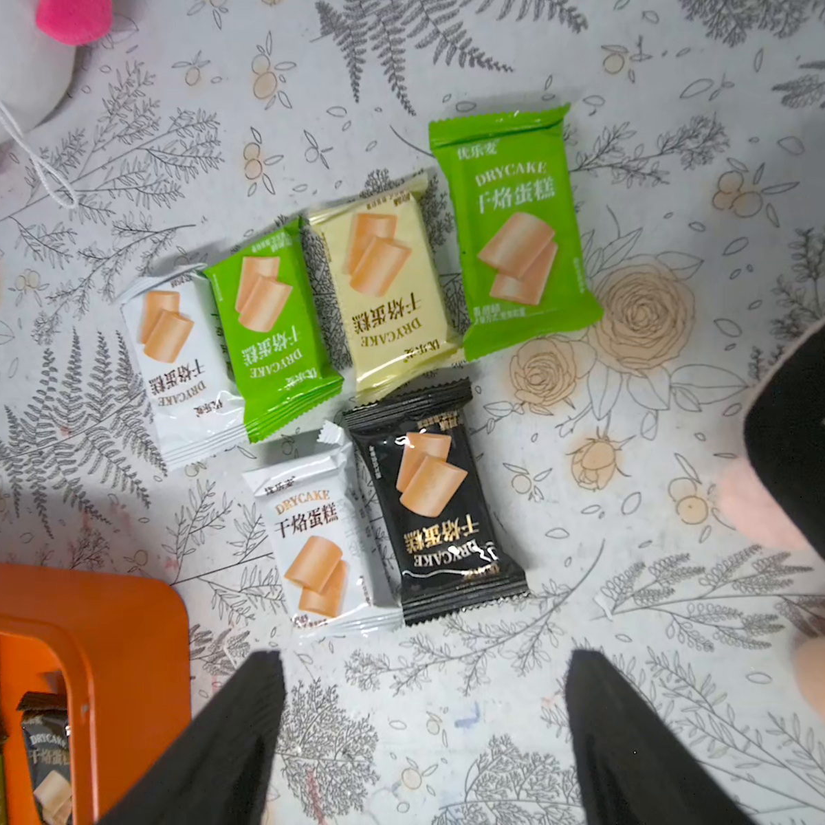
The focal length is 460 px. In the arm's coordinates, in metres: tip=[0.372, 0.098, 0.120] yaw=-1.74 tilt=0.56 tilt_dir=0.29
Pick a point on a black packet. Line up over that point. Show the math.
Black packet: at (456, 571)
Where the gripper would land: (488, 559)
Offset right in the picture ≈ -0.013 m
Offset up in the picture ≈ -0.005 m
Picture right, in the arm's axes = (cos(yaw), sin(yaw)) = (cos(-1.74), sin(-1.74)) = (-0.168, -0.986)
Picture up, in the arm's axes = (-sin(yaw), cos(yaw)) = (0.986, -0.168)
Move = offset right × picture right + offset up × picture up = -0.013 × (-0.168, -0.986) + (-0.005) × (0.986, -0.168) = (-0.003, 0.014) m
Goal = tip + move = (0.372, 0.098) + (-0.003, 0.014) = (0.369, 0.112) m
Length of the move = √((-0.003)² + 0.014²) = 0.014 m
Lined up before moving (within 0.02 m)? 0.014 < 0.02, so yes
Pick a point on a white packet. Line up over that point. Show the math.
White packet: at (332, 574)
Where the gripper would land: (488, 559)
Offset right in the picture ≈ -0.067 m
Offset up in the picture ≈ -0.010 m
Picture right, in the arm's axes = (cos(yaw), sin(yaw)) = (cos(-1.74), sin(-1.74)) = (-0.168, -0.986)
Picture up, in the arm's axes = (-sin(yaw), cos(yaw)) = (0.986, -0.168)
Move = offset right × picture right + offset up × picture up = -0.067 × (-0.168, -0.986) + (-0.010) × (0.986, -0.168) = (0.001, 0.068) m
Goal = tip + move = (0.372, 0.098) + (0.001, 0.068) = (0.373, 0.166) m
Length of the move = √(0.001² + 0.068²) = 0.068 m
Lined up before moving (within 0.02 m)? 0.068 ≥ 0.02, so no
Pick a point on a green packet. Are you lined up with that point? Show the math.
Green packet: at (502, 159)
Where the gripper would land: (488, 559)
Offset right in the picture ≈ 0.006 m
Offset up in the picture ≈ 0.142 m
Picture right, in the arm's axes = (cos(yaw), sin(yaw)) = (cos(-1.74), sin(-1.74)) = (-0.168, -0.986)
Picture up, in the arm's axes = (-sin(yaw), cos(yaw)) = (0.986, -0.168)
Move = offset right × picture right + offset up × picture up = 0.006 × (-0.168, -0.986) + 0.142 × (0.986, -0.168) = (0.139, -0.030) m
Goal = tip + move = (0.372, 0.098) + (0.139, -0.030) = (0.511, 0.068) m
Length of the move = √(0.139² + (-0.030)²) = 0.142 m
Lined up (within 0.02 m)? 0.142 ≥ 0.02, so no
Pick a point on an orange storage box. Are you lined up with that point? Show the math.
Orange storage box: at (89, 625)
Where the gripper would land: (488, 559)
Offset right in the picture ≈ -0.167 m
Offset up in the picture ≈ -0.032 m
Picture right, in the arm's axes = (cos(yaw), sin(yaw)) = (cos(-1.74), sin(-1.74)) = (-0.168, -0.986)
Picture up, in the arm's axes = (-sin(yaw), cos(yaw)) = (0.986, -0.168)
Move = offset right × picture right + offset up × picture up = -0.167 × (-0.168, -0.986) + (-0.032) × (0.986, -0.168) = (-0.003, 0.170) m
Goal = tip + move = (0.372, 0.098) + (-0.003, 0.170) = (0.369, 0.268) m
Length of the move = √((-0.003)² + 0.170²) = 0.170 m
Lined up (within 0.02 m)? 0.170 ≥ 0.02, so no
